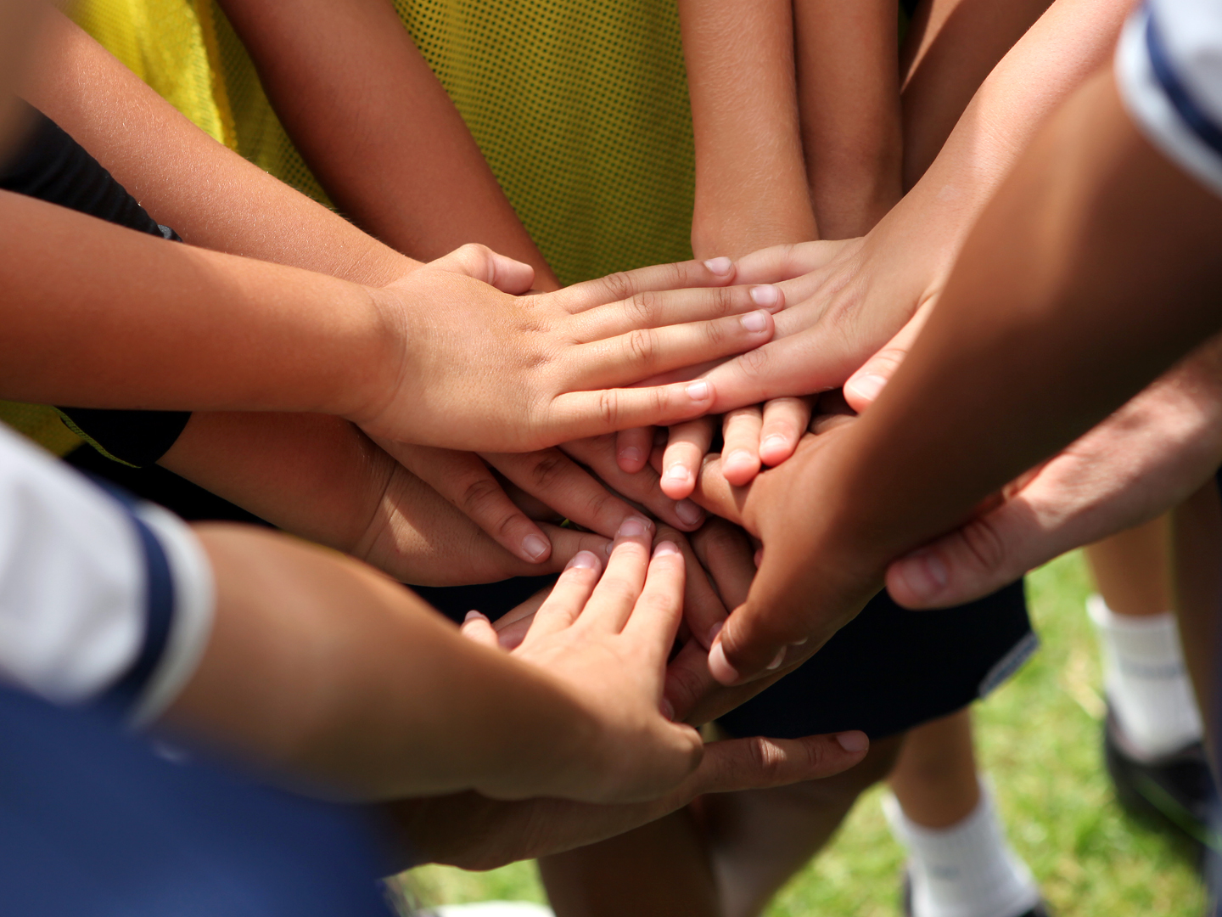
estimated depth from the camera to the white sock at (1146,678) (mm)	1036
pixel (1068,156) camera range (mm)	494
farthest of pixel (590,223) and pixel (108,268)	pixel (590,223)
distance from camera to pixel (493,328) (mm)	713
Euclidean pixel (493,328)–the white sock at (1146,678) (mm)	577
